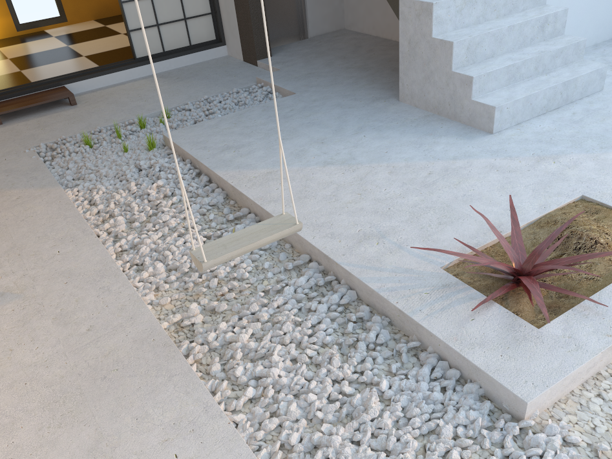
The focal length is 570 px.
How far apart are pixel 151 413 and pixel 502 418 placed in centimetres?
127

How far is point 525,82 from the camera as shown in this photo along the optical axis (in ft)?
13.2

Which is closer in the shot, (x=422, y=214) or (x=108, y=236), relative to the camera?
(x=422, y=214)

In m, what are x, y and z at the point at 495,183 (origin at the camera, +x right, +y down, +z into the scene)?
(1.06, -0.26, 3.22)

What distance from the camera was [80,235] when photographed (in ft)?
10.8

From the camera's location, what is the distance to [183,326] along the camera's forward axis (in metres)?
2.57

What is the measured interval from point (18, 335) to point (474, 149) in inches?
109

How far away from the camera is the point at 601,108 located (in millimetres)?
3986

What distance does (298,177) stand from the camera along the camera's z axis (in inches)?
138

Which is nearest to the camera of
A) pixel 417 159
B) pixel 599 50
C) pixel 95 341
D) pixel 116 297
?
pixel 95 341

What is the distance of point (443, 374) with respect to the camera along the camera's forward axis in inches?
84.6

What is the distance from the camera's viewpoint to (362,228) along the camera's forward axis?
294 centimetres

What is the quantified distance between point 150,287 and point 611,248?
217 centimetres

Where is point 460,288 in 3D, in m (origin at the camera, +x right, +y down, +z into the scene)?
(0.67, 0.26, 2.44)

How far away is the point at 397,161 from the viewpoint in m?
3.58

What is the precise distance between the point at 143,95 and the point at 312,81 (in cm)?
161

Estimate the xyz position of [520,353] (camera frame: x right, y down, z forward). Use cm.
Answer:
(80, 46, 207)

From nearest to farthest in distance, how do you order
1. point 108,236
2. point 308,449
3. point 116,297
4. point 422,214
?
1. point 308,449
2. point 116,297
3. point 422,214
4. point 108,236

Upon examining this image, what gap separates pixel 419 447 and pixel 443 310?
629 millimetres

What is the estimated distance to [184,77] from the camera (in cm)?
582

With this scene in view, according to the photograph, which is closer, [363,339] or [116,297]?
[363,339]

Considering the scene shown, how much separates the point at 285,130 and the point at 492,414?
2745 millimetres

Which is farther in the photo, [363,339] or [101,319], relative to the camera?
[101,319]
